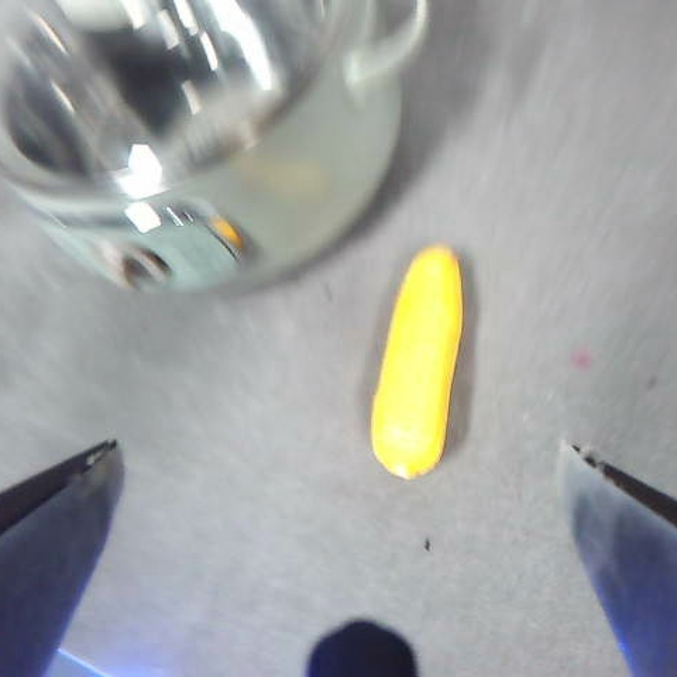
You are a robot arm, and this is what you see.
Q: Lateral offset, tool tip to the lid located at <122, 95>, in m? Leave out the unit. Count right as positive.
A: -0.162
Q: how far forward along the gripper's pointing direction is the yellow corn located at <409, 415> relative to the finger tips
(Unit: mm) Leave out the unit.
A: 190
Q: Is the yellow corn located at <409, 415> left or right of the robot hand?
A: right
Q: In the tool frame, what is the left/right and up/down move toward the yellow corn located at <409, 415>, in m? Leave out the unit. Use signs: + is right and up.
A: 0.031, -0.092
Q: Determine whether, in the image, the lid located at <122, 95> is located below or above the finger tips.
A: above
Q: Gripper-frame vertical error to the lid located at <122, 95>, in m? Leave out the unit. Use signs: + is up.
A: 0.068
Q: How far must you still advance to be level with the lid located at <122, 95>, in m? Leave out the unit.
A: 0.365
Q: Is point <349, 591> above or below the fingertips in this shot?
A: below
